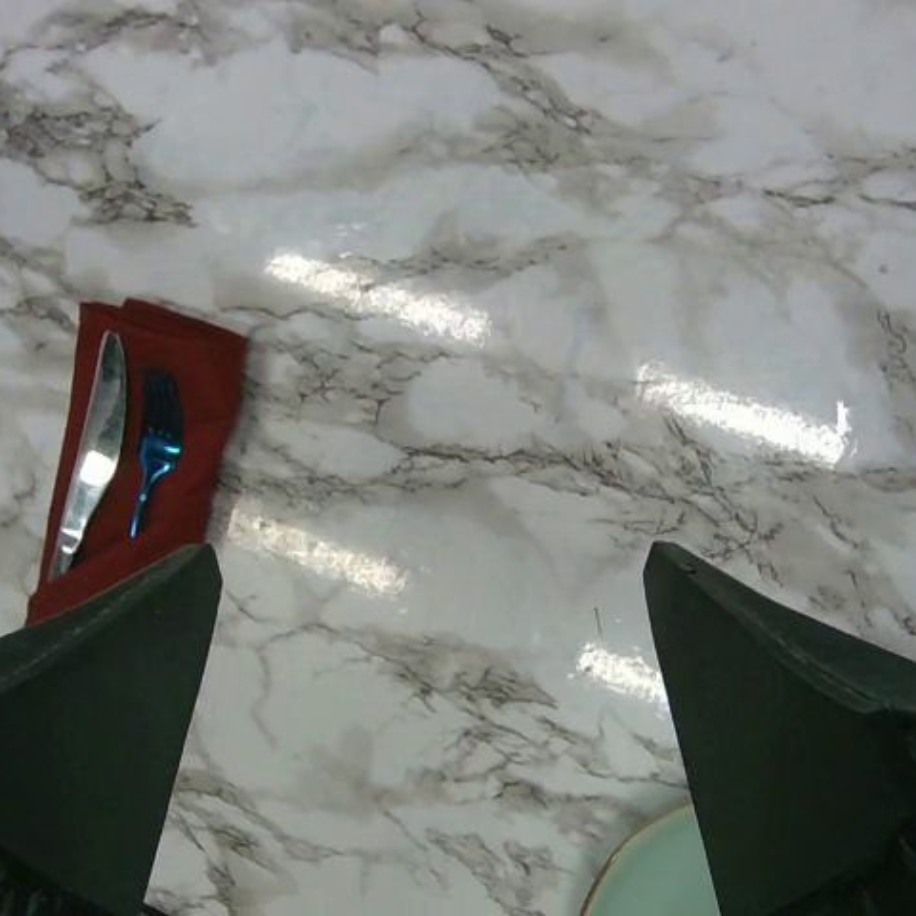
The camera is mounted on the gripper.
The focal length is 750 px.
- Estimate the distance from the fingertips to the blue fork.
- Something like 27.5 cm.
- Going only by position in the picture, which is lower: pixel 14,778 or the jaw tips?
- Pixel 14,778 is lower in the picture.
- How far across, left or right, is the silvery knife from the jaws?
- Looks like 17.9 cm to the left.
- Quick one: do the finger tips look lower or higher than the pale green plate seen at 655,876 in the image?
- The finger tips are higher in the image.
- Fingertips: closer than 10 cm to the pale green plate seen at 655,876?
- nope
